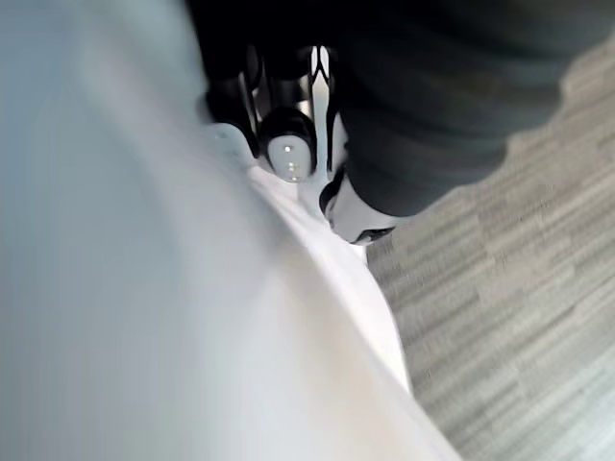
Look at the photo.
Measured from the camera, the spot at pixel (261, 119) is 10.4 cm away.
Measured from the camera, the spot at pixel (479, 295) is 77.0 cm away.
Measured from the camera, the spot at pixel (579, 47) is 6.4 cm away.
Measured from the camera, the spot at pixel (181, 177) is 8.9 cm away.
Measured from the camera, the spot at pixel (229, 95) is 9.2 cm away.
Measured from the camera, the spot at pixel (262, 365) is 8.6 cm away.
The spot at pixel (189, 316) has a depth from the camera of 8.0 cm.
The Euclidean distance from the spot at pixel (479, 295) to the spot at pixel (189, 316) measures 84.2 cm.
